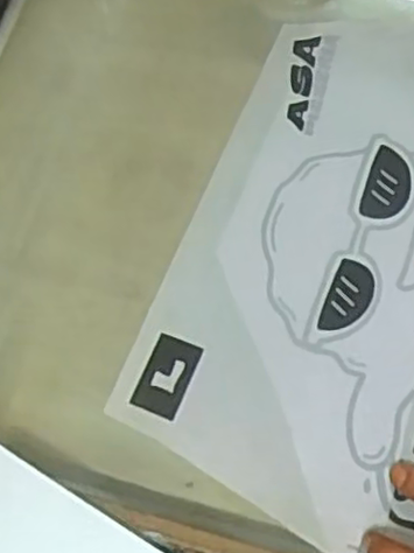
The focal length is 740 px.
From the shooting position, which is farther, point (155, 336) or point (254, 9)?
point (254, 9)

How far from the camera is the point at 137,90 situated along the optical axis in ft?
1.958

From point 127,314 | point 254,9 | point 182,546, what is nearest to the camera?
point 182,546

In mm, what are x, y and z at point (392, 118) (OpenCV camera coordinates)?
(133, -113, 515)

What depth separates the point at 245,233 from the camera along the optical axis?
0.503 meters

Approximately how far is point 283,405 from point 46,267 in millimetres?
201

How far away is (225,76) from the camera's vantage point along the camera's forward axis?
59.4 centimetres

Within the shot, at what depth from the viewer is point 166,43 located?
0.605 metres

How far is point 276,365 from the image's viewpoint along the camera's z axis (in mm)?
472

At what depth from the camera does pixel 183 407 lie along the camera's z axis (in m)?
0.470

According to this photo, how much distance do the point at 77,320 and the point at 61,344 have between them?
0.063ft

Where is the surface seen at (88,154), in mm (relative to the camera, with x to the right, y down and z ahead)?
(-92, -96, 582)

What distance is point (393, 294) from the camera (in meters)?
0.475

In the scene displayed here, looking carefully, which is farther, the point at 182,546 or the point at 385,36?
the point at 385,36

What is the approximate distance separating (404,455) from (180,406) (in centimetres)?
13.6

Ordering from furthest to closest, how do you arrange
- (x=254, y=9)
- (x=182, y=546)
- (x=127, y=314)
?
(x=254, y=9)
(x=127, y=314)
(x=182, y=546)

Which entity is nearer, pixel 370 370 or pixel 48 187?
pixel 370 370

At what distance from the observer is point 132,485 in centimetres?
50.1

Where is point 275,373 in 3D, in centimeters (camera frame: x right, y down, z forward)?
(4.3, 5.9, 47.1)

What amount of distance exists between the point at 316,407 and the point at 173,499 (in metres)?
0.111

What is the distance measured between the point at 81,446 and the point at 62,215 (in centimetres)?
16.6

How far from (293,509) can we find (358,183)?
21.0 cm

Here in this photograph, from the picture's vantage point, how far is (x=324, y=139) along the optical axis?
514 mm
